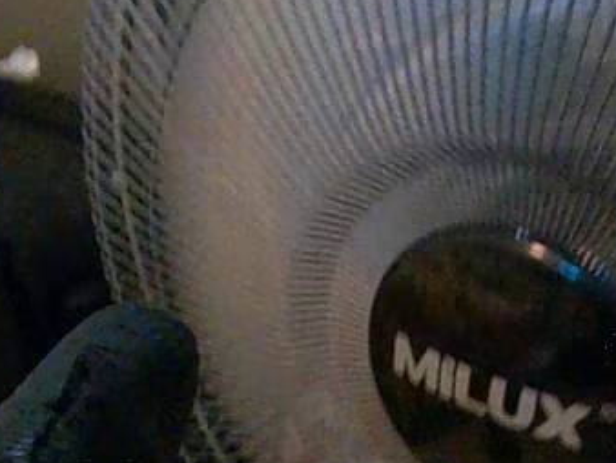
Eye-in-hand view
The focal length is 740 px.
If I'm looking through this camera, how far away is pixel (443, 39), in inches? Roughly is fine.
Its depth is about 7 inches.
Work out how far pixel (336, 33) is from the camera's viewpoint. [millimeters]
Around 205 millimeters.
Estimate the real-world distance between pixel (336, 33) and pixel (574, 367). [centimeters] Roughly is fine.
Close to 11 centimeters.
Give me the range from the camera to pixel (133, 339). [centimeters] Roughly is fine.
That's 8 centimeters.
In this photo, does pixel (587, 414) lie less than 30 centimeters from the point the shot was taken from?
Yes.
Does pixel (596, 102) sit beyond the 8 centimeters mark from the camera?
Yes.
